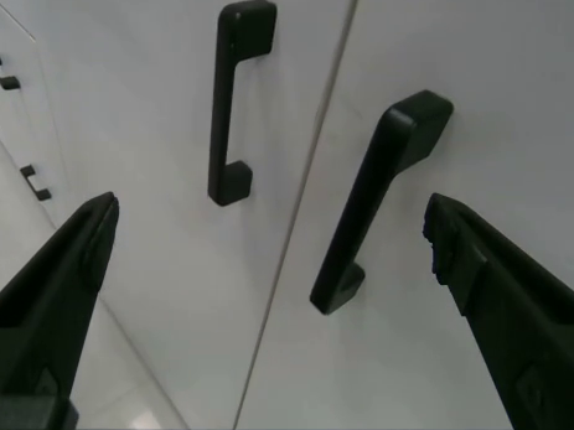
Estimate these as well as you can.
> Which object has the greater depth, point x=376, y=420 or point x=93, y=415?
Point x=93, y=415 is farther.
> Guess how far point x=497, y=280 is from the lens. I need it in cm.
Depth: 9 centimeters.
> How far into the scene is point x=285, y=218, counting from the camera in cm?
It's 20 centimeters away.
